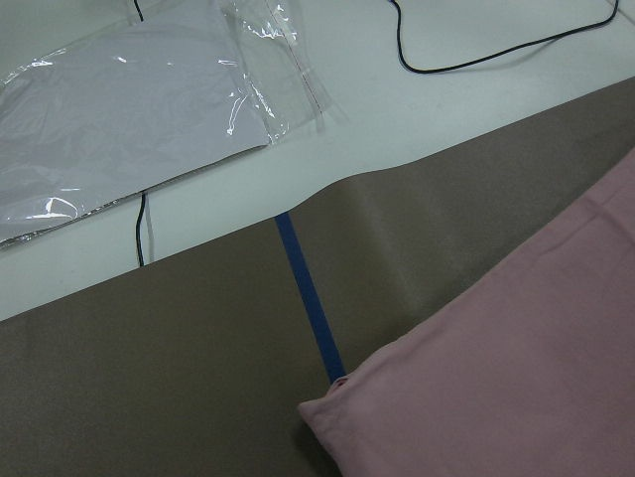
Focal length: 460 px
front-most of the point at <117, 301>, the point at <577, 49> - the point at <117, 301>
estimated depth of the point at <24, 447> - 28 centimeters
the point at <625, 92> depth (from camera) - 32 centimeters
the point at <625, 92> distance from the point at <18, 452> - 46 centimeters
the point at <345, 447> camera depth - 24 centimeters
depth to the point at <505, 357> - 25 centimeters
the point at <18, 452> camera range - 28 centimeters
